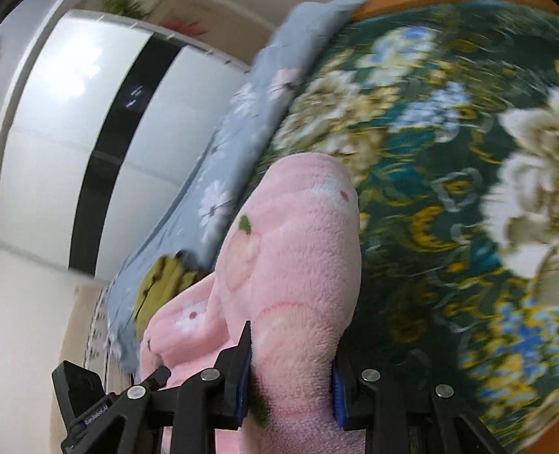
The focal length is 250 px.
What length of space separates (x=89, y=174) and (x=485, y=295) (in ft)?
6.742

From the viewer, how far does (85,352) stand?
996mm

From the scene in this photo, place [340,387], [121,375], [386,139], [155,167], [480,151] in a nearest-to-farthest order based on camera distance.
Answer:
[340,387] < [480,151] < [386,139] < [121,375] < [155,167]

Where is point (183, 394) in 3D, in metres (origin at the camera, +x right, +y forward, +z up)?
(-0.031, 0.060, -0.051)

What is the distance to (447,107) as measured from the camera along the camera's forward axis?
0.230m

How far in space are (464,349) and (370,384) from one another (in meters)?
0.150

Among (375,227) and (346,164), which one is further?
(346,164)

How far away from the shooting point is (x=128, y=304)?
3.450 ft

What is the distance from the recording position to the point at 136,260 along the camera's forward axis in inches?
49.14

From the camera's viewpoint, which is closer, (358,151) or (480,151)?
(480,151)

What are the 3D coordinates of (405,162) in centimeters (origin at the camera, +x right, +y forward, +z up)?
(15.0, 26.7, 8.3)

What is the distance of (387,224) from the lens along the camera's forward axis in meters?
0.261

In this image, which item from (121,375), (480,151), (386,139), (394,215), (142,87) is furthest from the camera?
(142,87)

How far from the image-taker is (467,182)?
0.190m

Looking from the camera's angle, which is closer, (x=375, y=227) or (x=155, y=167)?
(x=375, y=227)

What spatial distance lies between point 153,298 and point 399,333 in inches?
25.60

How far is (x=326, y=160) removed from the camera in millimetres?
151

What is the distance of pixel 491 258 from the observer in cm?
15.1

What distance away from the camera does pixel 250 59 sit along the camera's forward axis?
1501 millimetres

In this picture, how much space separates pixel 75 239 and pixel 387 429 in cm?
226.0

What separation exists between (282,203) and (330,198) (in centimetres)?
2.7

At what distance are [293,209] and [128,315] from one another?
125.5 centimetres

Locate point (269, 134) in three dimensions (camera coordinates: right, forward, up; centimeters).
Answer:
(-2.6, 64.1, 25.2)
